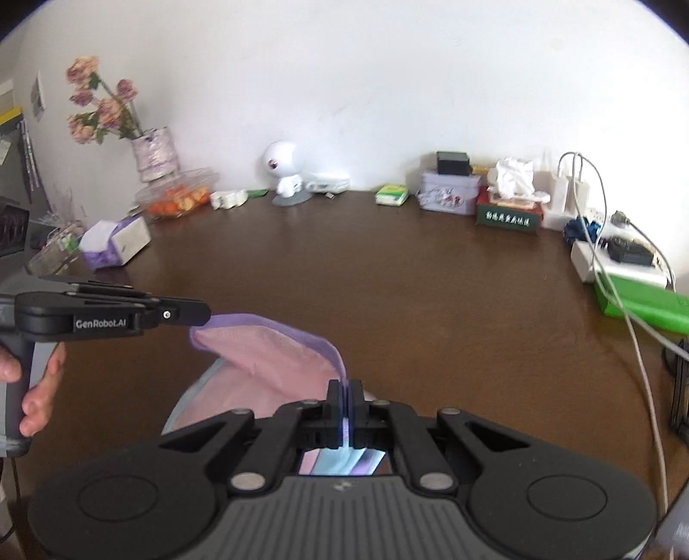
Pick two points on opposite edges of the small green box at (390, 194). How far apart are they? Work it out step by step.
True span ≈ 6.1 cm
Opposite edges: (375, 193), (408, 196)
Span in pixels = sqrt((408 - 375)^2 + (196 - 193)^2) = 33 px
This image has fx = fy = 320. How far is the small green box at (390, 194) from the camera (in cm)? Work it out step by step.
Distance from the camera = focal length * true span / span in pixels = 320 * 6.1 / 33 = 59.2 cm
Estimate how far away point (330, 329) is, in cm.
32.4
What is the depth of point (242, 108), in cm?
64.8
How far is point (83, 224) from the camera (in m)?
1.618
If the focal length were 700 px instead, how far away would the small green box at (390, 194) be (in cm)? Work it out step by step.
Distance from the camera = focal length * true span / span in pixels = 700 * 6.1 / 33 = 129.4 cm
